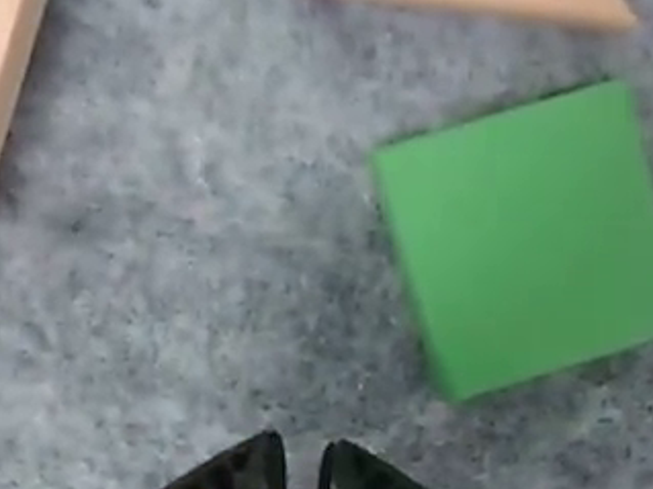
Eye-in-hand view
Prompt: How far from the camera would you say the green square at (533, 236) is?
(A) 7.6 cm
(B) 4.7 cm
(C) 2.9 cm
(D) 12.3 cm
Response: D

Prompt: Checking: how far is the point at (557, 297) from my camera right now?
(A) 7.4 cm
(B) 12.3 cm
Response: B

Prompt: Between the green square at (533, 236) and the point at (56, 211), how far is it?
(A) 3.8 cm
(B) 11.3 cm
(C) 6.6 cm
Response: C

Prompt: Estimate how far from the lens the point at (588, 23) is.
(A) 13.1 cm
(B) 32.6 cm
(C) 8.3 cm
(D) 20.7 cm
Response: A

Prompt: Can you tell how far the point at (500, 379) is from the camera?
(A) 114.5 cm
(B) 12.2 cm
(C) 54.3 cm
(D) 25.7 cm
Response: B

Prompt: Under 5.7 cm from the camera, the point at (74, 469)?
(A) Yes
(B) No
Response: B

